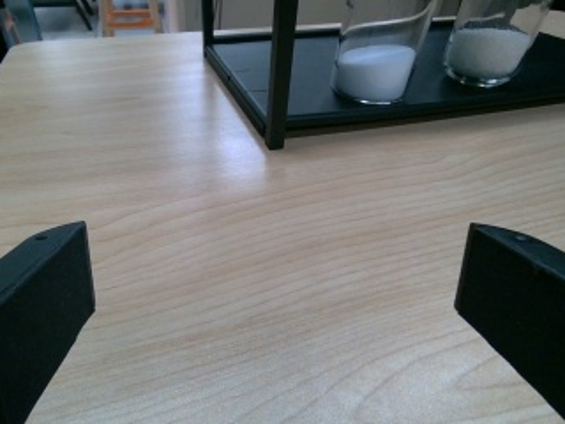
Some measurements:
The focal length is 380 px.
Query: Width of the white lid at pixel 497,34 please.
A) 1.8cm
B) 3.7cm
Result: B
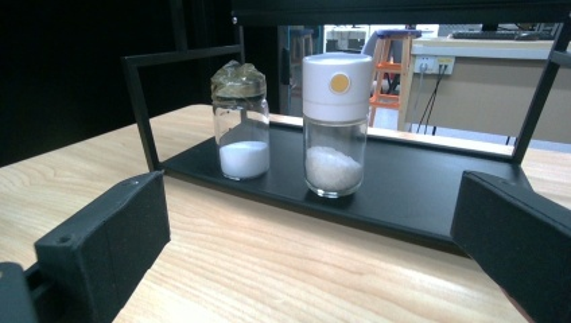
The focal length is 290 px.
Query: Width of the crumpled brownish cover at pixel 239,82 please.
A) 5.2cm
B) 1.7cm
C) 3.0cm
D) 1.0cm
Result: A
